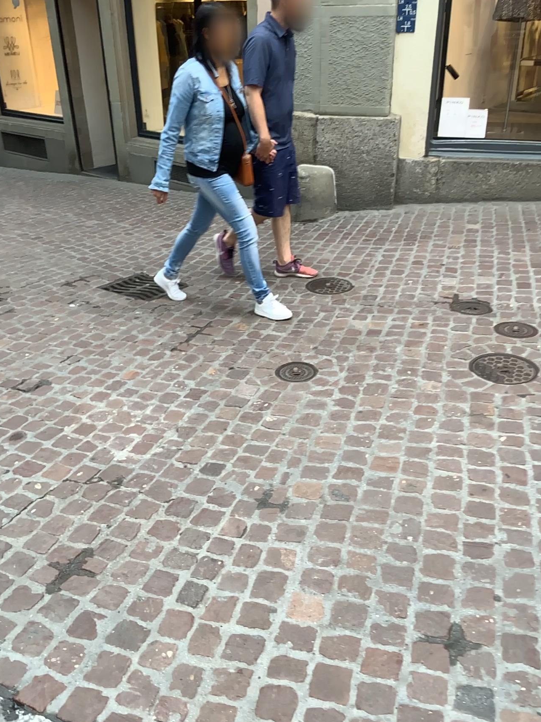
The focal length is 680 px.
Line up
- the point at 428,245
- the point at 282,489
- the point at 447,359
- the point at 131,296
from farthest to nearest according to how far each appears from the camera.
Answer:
the point at 428,245, the point at 131,296, the point at 447,359, the point at 282,489

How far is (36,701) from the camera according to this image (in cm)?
165

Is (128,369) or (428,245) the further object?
(428,245)

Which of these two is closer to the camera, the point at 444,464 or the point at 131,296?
the point at 444,464

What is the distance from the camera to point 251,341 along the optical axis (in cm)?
353

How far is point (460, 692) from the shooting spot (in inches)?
63.6

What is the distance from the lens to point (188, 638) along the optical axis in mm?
1796

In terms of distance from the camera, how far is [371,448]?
2559mm

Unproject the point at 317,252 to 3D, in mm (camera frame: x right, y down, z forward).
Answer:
(335, -765, 4772)

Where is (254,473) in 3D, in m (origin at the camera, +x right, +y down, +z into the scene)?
(-0.06, 0.41, 2.47)

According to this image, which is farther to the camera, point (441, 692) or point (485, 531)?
point (485, 531)

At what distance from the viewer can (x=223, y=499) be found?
2.34 meters

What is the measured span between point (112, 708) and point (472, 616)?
0.95 m

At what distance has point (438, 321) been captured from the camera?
11.7ft

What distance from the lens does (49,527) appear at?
7.29ft

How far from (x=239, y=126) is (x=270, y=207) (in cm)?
58

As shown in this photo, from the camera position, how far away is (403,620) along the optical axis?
1.82 metres

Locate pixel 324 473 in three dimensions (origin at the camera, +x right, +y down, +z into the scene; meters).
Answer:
(0.19, 0.41, 2.44)

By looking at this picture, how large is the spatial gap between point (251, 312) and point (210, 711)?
2.55 m

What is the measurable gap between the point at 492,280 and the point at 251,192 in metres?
1.54

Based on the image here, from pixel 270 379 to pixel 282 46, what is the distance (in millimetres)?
2003

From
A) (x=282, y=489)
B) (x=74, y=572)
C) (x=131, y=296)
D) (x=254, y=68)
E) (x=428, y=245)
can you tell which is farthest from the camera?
(x=428, y=245)

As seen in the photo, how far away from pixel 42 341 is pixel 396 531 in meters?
2.33
